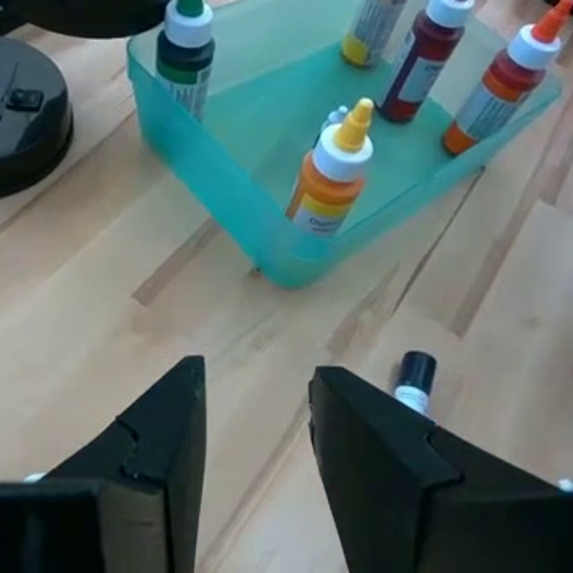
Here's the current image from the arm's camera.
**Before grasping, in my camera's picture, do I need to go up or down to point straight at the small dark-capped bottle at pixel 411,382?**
down

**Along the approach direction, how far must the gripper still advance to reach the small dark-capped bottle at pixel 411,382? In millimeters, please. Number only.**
156

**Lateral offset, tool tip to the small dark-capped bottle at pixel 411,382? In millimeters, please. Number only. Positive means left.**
-97

